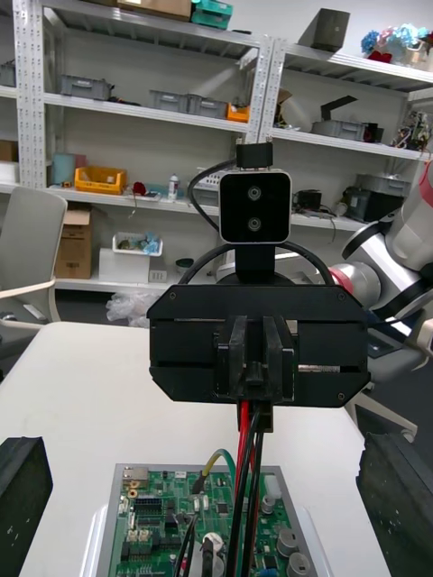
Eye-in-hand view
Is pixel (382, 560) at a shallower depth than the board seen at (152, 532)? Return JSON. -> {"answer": false}
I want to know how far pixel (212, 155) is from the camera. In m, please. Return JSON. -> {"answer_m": 2.71}
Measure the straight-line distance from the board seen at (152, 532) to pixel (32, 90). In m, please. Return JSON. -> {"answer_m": 2.44}
